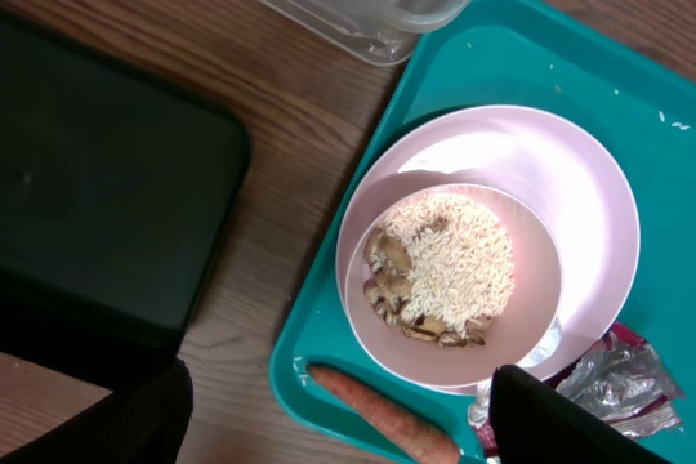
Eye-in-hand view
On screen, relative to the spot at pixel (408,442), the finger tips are higher.
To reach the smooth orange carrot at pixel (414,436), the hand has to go right.
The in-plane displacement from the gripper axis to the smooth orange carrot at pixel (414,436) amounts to 50 mm right and 178 mm down.
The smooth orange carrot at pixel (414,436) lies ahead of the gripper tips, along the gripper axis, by 124 mm.
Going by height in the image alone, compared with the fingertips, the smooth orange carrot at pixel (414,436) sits lower.
